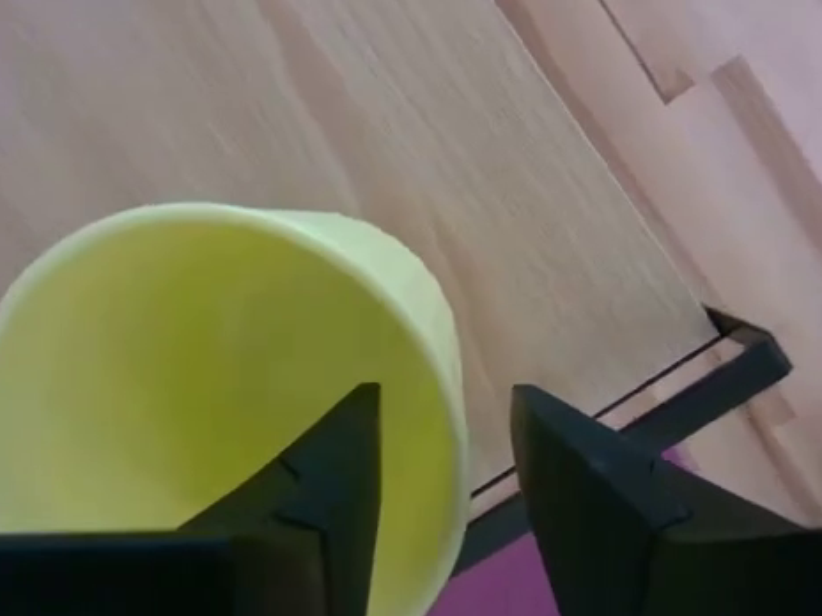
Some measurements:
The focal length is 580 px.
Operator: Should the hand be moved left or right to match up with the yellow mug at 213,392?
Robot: It's left for the yellow mug at 213,392.
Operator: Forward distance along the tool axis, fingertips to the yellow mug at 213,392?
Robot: The yellow mug at 213,392 is 1 inch ahead.
